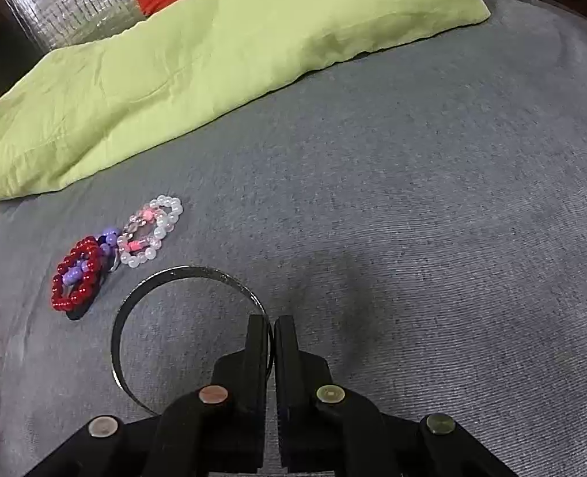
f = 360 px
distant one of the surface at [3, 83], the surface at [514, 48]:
surface at [3, 83]
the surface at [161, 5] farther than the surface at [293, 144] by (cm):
39
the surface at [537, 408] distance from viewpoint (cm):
10
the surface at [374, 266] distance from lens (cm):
16
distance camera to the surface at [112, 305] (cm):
20
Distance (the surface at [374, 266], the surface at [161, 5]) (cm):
79
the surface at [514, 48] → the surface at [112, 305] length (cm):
38
